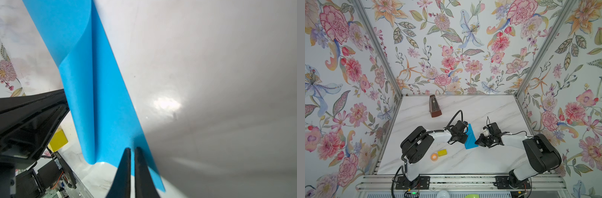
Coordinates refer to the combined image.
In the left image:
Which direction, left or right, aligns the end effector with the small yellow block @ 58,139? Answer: left
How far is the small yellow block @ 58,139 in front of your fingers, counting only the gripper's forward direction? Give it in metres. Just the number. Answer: 0.116
